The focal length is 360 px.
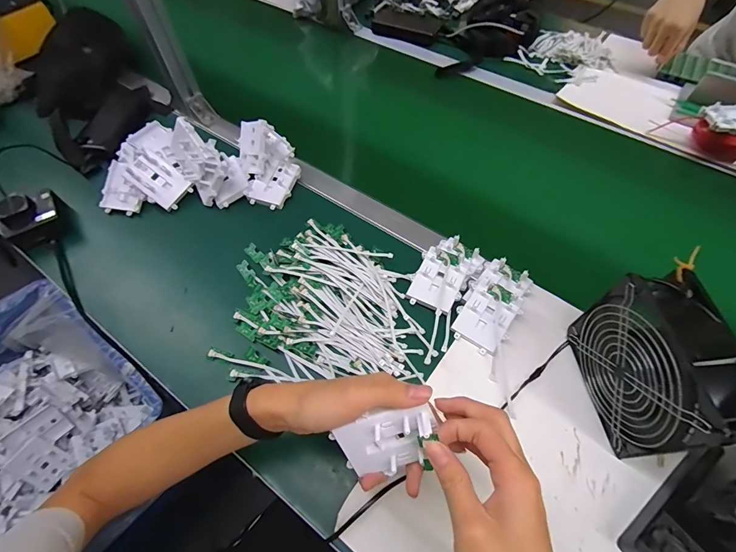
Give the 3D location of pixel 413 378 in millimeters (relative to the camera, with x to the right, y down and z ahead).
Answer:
(54, 123, 428)

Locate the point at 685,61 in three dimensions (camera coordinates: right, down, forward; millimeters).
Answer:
(639, -431, 736)

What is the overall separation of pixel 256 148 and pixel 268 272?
0.727 feet

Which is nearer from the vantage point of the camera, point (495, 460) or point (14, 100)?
point (495, 460)

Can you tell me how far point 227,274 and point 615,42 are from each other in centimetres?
96.0

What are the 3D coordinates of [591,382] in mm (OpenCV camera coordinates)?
(248, 119, 398)

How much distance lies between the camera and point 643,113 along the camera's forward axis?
2.238 ft

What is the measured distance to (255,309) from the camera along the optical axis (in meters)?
0.470

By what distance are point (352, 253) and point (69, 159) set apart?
0.491 meters

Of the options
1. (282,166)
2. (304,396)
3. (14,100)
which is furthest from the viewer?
(14,100)

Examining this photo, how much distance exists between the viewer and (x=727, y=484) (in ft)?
1.034

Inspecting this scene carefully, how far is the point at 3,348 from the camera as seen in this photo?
66.9cm

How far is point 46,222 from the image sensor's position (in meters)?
0.522

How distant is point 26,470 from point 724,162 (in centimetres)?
125.5

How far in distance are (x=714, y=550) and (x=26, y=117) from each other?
1.125m

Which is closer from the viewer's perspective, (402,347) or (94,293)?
(402,347)

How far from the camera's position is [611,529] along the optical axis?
13.69 inches

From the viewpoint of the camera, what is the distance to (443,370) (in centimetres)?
44.0

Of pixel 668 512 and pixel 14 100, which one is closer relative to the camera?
pixel 668 512

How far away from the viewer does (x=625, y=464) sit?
14.83 inches

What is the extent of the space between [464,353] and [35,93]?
0.903 meters

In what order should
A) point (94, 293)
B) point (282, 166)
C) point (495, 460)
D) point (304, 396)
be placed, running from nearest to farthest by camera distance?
point (495, 460), point (304, 396), point (94, 293), point (282, 166)

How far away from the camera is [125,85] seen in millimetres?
732
